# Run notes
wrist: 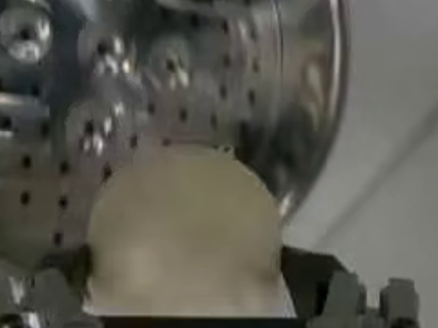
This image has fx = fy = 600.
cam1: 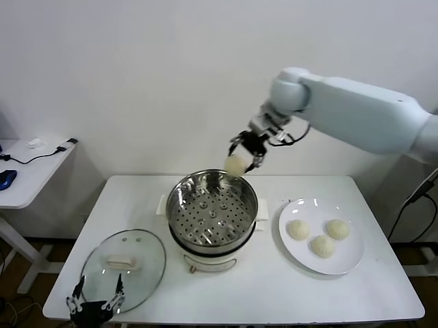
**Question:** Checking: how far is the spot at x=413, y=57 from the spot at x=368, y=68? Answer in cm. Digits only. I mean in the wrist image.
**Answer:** 6.6

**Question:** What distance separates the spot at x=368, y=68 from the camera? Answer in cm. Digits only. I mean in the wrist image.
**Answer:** 66.4

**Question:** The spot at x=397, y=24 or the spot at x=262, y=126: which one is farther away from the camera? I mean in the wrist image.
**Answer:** spot at x=397, y=24

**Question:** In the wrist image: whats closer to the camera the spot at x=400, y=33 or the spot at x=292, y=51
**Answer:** spot at x=292, y=51

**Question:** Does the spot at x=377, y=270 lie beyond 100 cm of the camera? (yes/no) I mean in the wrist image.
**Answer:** no

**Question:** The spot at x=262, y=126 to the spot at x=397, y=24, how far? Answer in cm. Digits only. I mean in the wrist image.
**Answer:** 33.2

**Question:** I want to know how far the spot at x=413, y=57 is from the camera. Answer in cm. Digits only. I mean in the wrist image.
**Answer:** 69.3

